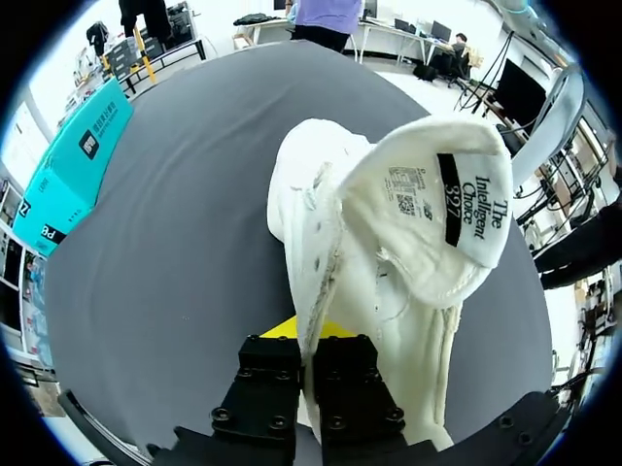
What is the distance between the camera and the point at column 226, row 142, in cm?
25.5 cm
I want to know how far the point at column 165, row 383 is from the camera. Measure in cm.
13.0 cm
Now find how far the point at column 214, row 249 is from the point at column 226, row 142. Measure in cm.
16.4 cm
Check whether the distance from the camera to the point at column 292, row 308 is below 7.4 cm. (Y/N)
N
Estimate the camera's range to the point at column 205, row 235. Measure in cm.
19.6 cm
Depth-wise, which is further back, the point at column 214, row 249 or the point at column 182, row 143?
the point at column 182, row 143
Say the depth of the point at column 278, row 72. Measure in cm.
36.8 cm
